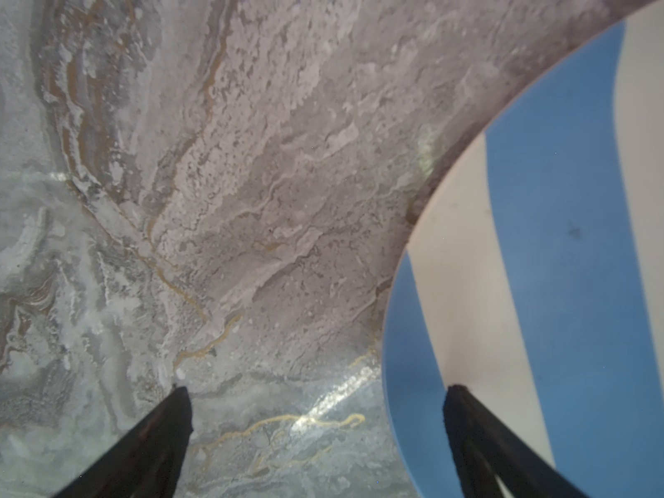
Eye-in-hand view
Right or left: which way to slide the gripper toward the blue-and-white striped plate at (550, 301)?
right
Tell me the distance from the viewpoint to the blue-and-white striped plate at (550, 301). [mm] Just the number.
94
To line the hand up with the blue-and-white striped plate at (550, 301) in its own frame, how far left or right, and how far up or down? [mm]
right: 80, up: 29
